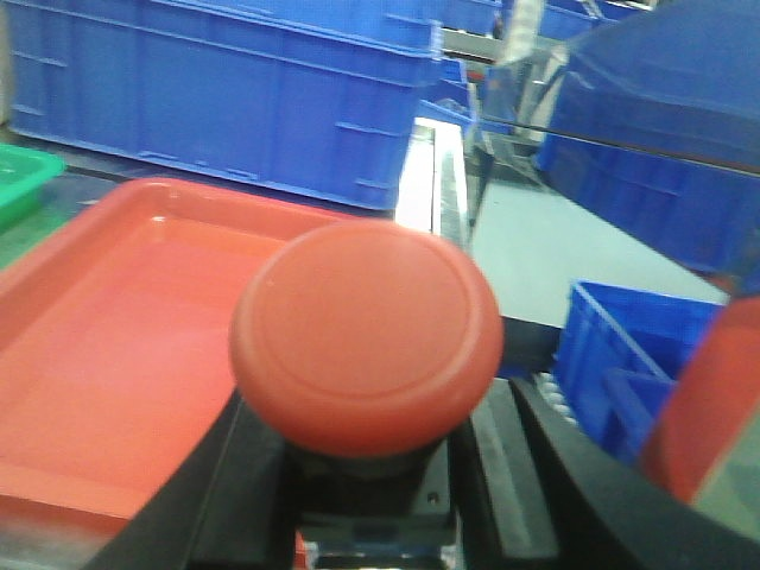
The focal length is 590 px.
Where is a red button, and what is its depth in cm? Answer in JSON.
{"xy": [365, 339], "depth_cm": 7.9}
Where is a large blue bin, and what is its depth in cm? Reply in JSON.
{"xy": [191, 86], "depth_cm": 56.8}
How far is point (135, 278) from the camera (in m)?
0.429
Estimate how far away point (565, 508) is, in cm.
8.1
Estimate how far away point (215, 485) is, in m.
0.084
